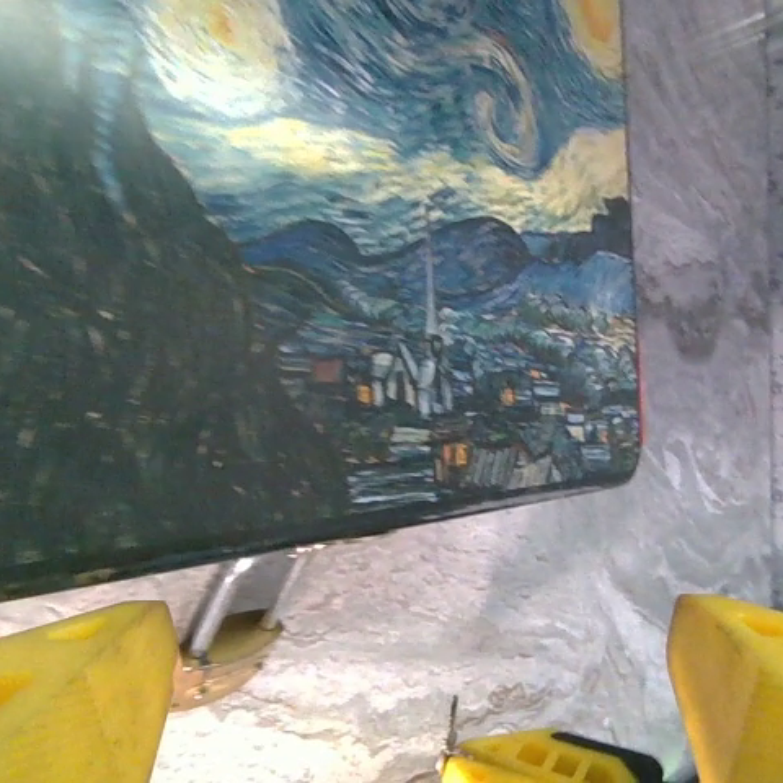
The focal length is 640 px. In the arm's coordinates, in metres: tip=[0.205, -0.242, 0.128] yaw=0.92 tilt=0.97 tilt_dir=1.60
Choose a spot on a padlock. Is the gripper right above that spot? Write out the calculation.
Padlock: at (230, 653)
Where the gripper would land: (293, 602)
Error right in the image ≈ 0.026 m, after correcting for the viewing angle (in raw pixels, the point is left of the landing spot)
Error up in the image ≈ -0.026 m
Image right, in the arm's axes = (cos(yaw), sin(yaw)) = (cos(0.92), sin(0.92)) = (0.606, 0.796)
Image up, in the arm's axes = (-sin(yaw), cos(yaw)) = (-0.796, 0.606)
Move = error right × image right + error up × image up = 0.026 × (0.606, 0.796) + (-0.026) × (-0.796, 0.606) = (0.036, 0.005) m
Goal = tip + move = (0.205, -0.242) + (0.036, 0.005) = (0.241, -0.237) m
Length of the move = √(0.036² + 0.005²) = 0.036 m
Lined up (within 0.02 m)? 0.036 ≥ 0.02, so no
